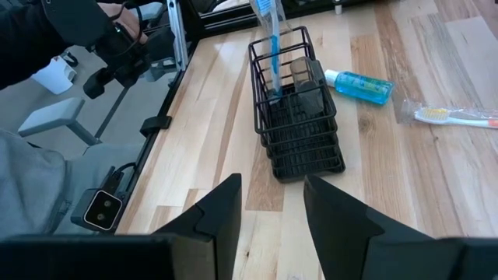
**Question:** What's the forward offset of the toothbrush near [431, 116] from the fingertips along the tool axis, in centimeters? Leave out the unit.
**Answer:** 17.6

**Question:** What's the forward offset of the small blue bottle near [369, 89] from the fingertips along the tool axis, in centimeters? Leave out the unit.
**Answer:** 23.0

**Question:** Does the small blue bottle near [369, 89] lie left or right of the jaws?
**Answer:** right

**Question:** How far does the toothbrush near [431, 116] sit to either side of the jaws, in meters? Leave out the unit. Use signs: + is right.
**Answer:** 0.193

